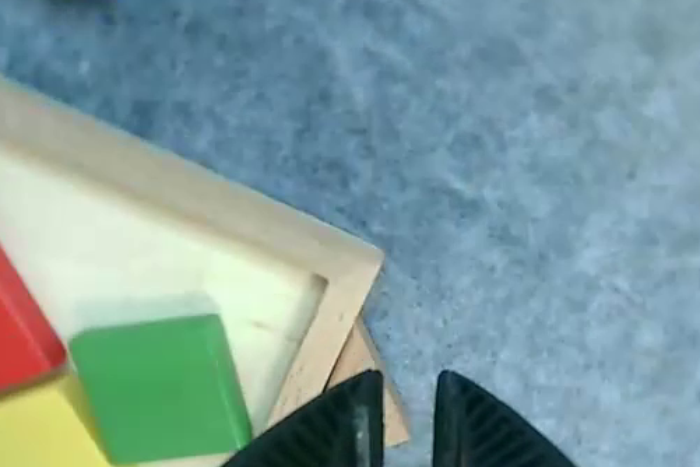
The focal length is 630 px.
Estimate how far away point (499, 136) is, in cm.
14.1
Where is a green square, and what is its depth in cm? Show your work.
Pixel: (161, 383)
Opposite edges: (89, 399), (236, 380)
Size in the image = √((236 − 89)² + (399 − 380)²) = 148 px
True size ≈ 3.5 cm
Distance from the camera = focal length × true size / size in the image = 630 × 3.5 / 148 = 14.9 cm
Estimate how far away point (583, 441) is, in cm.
16.8
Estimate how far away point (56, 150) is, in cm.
13.4
